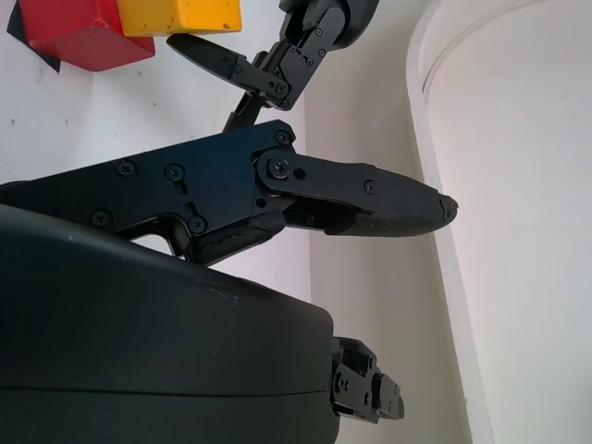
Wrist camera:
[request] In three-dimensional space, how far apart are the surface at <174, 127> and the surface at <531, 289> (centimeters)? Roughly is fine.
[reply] 60 cm
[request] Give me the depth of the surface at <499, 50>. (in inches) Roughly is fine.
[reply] 32 in
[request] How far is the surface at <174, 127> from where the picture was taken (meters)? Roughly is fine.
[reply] 0.33 m
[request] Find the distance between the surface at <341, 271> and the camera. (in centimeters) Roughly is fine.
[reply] 68 cm
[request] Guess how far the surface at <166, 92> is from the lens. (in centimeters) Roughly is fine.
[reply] 33 cm
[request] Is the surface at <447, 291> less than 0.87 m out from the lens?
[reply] yes
